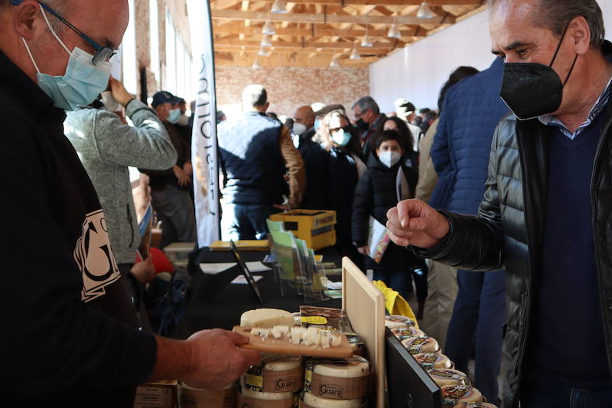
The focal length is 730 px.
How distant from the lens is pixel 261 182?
5.78m

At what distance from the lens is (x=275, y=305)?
3.11m

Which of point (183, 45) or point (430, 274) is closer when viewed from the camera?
point (430, 274)

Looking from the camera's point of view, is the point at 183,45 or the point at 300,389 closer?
the point at 300,389

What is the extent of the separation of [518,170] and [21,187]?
1.10m

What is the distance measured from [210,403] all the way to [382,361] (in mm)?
408

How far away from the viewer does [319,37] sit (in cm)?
2598

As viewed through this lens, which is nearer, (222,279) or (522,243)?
(522,243)

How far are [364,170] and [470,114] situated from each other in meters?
2.98

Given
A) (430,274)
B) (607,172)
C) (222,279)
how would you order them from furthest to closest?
(430,274) > (222,279) > (607,172)

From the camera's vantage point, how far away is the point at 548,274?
66.8 inches

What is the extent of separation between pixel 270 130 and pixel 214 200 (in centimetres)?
95

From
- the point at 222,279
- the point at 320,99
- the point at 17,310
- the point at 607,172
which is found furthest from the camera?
the point at 320,99

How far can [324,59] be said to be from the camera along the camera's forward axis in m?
30.7

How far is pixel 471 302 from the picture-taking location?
377cm

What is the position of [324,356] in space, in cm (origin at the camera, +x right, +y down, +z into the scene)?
(4, 34, 163)

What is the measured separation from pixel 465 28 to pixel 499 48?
55.7 feet

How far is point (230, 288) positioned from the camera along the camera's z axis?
355 cm

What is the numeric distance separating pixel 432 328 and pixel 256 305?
1972mm

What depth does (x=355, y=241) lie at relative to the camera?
5.54m

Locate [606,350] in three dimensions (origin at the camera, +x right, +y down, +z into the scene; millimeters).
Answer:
(673, 329, 1579)

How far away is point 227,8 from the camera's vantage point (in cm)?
2415

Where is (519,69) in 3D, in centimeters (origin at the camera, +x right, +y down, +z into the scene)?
(49, -31, 164)
